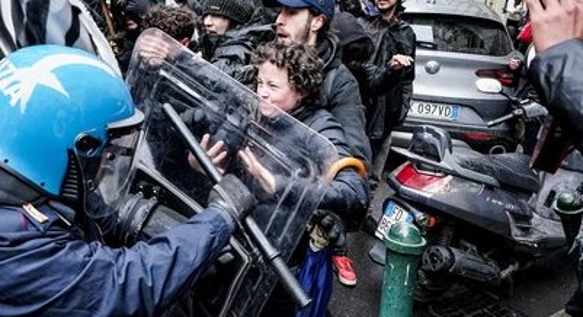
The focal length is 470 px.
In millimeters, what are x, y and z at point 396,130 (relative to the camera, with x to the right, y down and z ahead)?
(997, -295, 4895)

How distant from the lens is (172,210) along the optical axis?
1.53m

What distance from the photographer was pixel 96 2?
3495 mm

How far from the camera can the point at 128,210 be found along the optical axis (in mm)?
1539

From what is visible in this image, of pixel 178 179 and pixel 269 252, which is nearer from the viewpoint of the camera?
pixel 269 252

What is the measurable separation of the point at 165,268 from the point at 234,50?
83.2 inches

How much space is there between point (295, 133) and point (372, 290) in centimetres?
233

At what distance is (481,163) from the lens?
10.9 ft

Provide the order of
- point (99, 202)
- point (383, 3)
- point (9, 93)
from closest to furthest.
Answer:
point (9, 93)
point (99, 202)
point (383, 3)

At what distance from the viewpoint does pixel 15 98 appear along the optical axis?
3.50 feet

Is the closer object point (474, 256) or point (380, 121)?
point (474, 256)

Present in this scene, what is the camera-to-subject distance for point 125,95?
1.23 metres

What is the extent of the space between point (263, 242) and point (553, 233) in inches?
103

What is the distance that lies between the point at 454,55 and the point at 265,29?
2.37 metres

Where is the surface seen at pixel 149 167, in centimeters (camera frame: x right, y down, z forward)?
(-49, 3, 157)

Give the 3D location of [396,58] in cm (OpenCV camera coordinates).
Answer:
(77, -76, 370)

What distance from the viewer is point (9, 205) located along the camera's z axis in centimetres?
109

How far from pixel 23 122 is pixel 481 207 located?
2.62 m

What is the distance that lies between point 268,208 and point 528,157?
2928 mm

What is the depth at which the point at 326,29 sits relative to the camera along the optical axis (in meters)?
2.89

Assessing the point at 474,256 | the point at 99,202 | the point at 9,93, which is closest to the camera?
the point at 9,93

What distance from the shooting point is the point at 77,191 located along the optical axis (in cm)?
120

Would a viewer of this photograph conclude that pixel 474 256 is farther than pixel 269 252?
Yes
